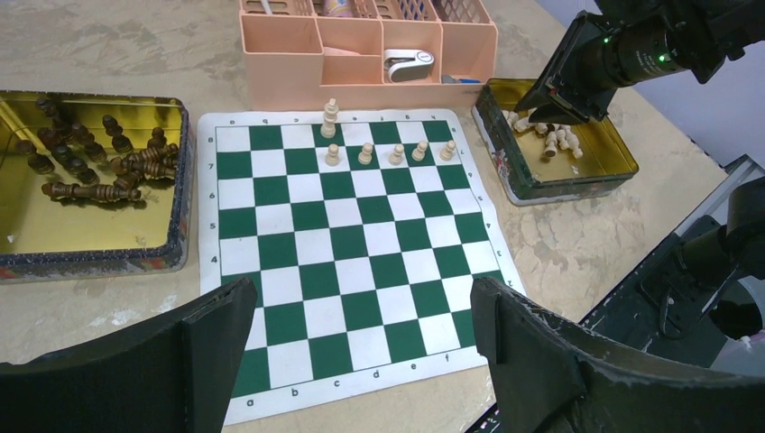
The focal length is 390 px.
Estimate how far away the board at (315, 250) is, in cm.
43.0
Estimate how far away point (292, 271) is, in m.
0.39
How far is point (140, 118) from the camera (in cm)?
40.0
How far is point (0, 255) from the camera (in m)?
0.29
